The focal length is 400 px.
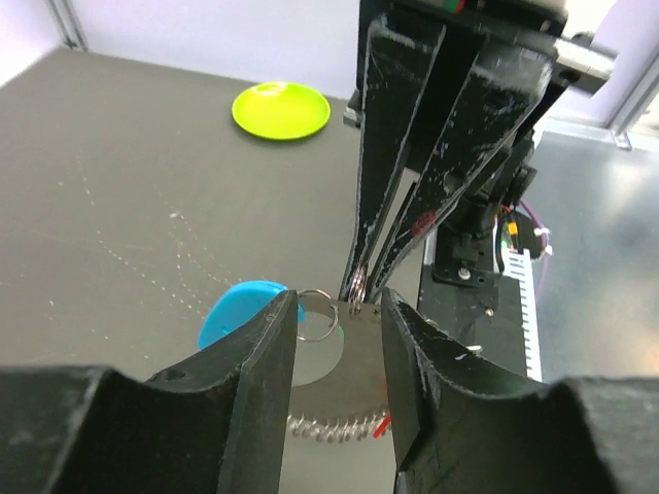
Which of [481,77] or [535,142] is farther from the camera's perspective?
[535,142]

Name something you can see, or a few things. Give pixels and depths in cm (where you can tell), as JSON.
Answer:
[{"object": "keyring", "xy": [355, 287]}, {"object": "cyan tag", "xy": [239, 310], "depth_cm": 19.4}]

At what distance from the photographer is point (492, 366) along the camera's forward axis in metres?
0.08

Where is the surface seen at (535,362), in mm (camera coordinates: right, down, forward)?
(205, 117, 407)

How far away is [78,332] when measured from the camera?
1.302 feet

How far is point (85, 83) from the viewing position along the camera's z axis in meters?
0.67

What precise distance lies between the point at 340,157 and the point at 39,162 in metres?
0.42

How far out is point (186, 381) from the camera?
2.61 inches

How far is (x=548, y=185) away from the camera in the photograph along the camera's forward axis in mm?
581

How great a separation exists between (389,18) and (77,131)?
62.9 cm

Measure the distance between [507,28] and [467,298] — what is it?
368 millimetres

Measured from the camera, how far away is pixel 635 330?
439mm

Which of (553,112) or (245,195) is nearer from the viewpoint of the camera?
(245,195)

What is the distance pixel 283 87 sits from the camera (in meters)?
0.67

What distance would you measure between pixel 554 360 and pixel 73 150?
0.67 m

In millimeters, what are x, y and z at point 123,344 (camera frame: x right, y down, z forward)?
(-209, 95, 393)

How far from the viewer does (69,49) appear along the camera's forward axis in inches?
28.97

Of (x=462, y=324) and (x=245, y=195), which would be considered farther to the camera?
(x=245, y=195)
